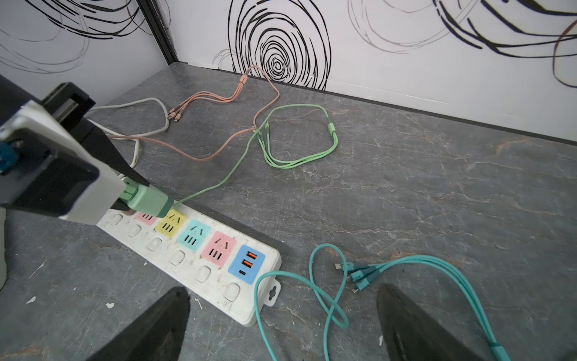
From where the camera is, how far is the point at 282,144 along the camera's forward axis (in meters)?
0.393

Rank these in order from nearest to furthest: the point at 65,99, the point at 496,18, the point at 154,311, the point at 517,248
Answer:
the point at 154,311 < the point at 65,99 < the point at 517,248 < the point at 496,18

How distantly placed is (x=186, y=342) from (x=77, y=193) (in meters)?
0.198

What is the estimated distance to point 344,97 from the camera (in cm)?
46.3

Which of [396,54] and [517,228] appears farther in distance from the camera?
[396,54]

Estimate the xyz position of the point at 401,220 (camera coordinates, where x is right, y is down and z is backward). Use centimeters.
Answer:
(16.5, 5.3, -27.8)

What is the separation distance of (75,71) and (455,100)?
3.008 feet

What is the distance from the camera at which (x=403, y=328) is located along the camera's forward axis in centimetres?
7.5

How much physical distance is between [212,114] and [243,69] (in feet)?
0.755

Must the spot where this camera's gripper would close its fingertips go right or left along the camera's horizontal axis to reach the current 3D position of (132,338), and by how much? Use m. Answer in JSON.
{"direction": "left", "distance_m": 0.045}

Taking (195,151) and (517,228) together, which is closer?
(517,228)

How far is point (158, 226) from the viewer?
27.8 cm

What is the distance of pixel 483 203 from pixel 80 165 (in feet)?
1.398

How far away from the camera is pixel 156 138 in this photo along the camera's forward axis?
44.7 centimetres

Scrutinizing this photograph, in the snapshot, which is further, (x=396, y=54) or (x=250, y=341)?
(x=396, y=54)

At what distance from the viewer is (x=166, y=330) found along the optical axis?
0.077m

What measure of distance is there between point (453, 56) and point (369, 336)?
1.451ft

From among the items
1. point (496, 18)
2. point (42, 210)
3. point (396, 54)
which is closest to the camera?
point (42, 210)

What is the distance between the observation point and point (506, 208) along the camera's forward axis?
273mm

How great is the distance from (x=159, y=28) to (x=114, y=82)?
0.723 feet

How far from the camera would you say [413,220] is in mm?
277

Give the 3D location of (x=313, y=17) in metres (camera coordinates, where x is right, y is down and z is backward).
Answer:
(0.068, -0.329, -0.440)

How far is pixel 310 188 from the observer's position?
0.325 meters

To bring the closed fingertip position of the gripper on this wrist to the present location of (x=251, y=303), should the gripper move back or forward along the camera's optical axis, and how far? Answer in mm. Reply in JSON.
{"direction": "forward", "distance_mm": 118}

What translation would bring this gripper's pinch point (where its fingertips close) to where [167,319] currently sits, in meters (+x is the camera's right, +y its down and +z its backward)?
(-0.043, 0.000, 0.017)

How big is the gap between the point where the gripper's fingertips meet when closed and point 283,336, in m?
0.164

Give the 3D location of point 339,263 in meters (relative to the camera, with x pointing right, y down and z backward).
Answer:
(0.072, 0.100, -0.254)
